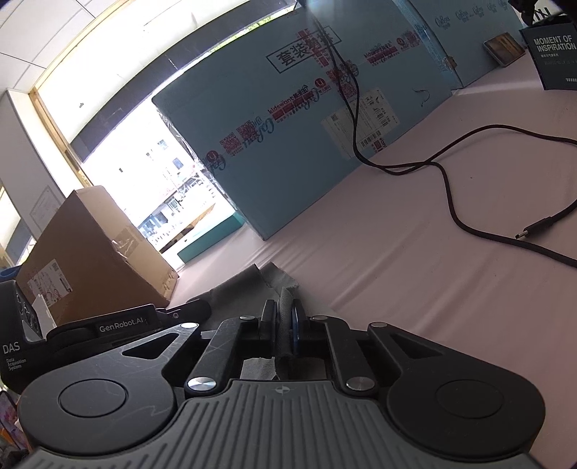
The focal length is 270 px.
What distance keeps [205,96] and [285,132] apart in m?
0.131

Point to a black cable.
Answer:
(459, 222)

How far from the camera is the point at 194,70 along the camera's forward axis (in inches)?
12.72

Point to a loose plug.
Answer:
[537,227]

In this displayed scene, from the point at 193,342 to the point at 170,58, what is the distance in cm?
406.8

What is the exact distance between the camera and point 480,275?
0.126m

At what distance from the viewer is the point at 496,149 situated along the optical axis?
0.199 metres

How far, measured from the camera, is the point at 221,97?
0.343m

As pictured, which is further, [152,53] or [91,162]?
[91,162]

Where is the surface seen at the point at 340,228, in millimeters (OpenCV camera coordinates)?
(66, -15, 292)

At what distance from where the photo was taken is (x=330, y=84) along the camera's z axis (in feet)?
1.203

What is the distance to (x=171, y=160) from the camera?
11.142ft

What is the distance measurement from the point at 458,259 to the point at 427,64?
1.503ft

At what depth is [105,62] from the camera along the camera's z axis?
6.820ft

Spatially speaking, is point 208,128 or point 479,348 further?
point 208,128

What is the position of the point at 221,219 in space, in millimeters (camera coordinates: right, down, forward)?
(-138, -51, 622)

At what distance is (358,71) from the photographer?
36.7cm

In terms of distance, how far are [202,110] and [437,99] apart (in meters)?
0.431

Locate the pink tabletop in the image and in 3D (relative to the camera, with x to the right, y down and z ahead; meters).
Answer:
(397, 289), at (0.079, 0.032, 0.168)

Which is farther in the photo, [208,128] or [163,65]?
[163,65]
